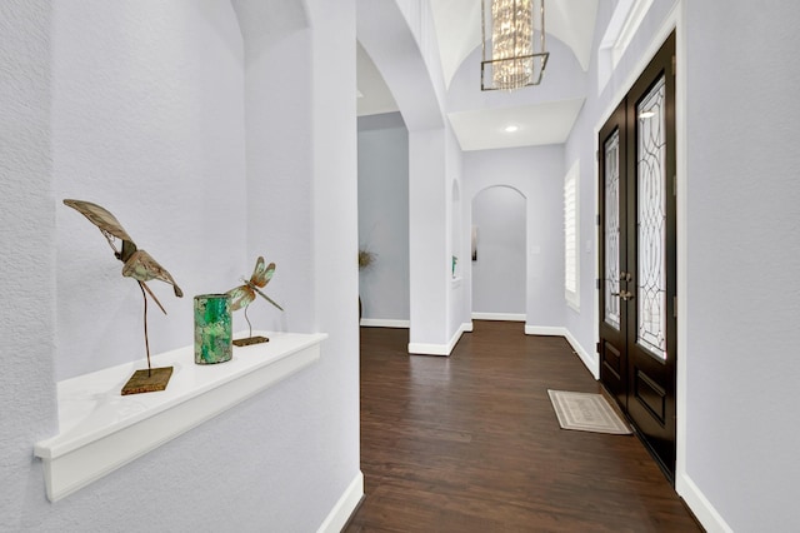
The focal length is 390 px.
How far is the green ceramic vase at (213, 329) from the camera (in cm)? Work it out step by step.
Endpoints: (212, 293), (213, 364)
Physical span ≈ 19.2 cm
Span in pixels = √((213 − 212)² + (364 − 293)²) = 71 px
Distance from the camera = focal length × physical span ÷ span in pixels = 390 × 19.2 ÷ 71 = 105.5 cm
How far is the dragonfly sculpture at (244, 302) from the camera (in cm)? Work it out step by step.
Endpoints: (258, 257), (268, 342)
Physical span ≈ 28.1 cm
Span in pixels = √((268 − 258)² + (342 − 257)²) = 86 px
Distance from the camera = focal length × physical span ÷ span in pixels = 390 × 28.1 ÷ 86 = 127.4 cm
